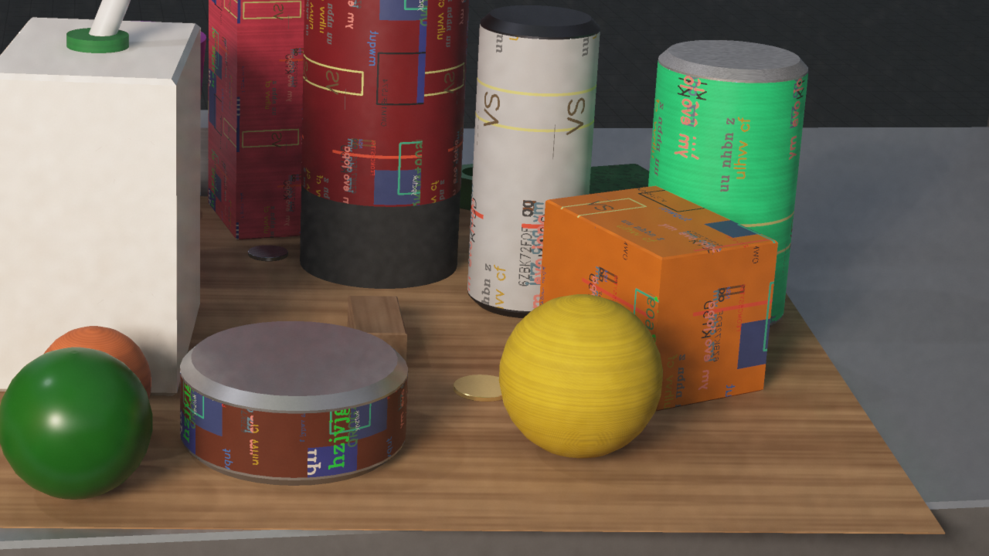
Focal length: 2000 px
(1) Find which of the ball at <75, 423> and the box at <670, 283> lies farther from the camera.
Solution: The box.
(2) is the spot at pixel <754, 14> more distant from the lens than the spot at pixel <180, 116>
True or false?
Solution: True.
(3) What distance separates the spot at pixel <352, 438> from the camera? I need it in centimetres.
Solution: 71.9 centimeters.
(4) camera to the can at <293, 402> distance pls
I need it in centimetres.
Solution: 70.9 centimeters.
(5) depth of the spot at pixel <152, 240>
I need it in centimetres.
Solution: 77.2 centimeters.
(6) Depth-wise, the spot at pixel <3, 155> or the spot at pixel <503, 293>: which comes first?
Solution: The spot at pixel <3, 155>.
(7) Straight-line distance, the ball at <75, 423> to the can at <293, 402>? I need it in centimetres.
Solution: 7.9 centimeters.
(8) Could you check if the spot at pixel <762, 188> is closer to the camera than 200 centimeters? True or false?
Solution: True.
